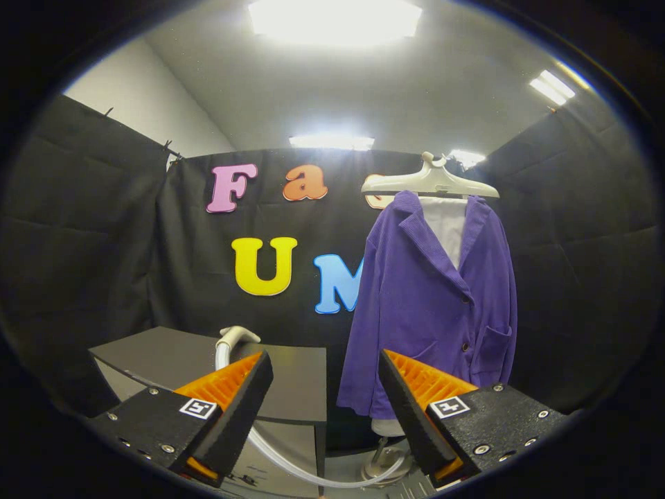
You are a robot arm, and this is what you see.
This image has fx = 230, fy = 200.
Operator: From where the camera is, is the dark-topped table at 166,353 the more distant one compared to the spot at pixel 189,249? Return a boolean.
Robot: False
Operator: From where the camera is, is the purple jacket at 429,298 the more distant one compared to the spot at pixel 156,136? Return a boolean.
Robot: False
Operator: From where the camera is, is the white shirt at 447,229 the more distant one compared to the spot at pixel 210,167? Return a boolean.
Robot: False
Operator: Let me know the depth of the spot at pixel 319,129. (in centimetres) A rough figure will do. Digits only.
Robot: 271
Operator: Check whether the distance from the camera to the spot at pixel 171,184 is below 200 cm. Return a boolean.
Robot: True
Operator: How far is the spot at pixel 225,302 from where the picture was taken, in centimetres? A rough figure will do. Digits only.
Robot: 94
